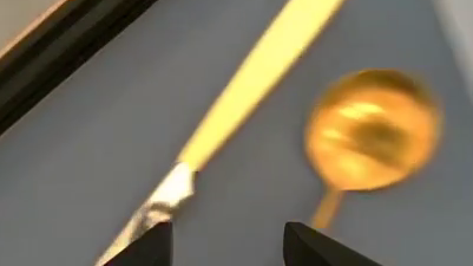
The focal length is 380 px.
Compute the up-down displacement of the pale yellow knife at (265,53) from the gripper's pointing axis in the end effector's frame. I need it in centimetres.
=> Up 4.6 cm.
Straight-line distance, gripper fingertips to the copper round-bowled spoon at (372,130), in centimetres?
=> 9.3 cm.
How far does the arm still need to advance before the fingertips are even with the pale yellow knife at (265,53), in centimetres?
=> 8.9 cm.
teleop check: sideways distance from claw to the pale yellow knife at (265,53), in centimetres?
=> Right 2.4 cm.
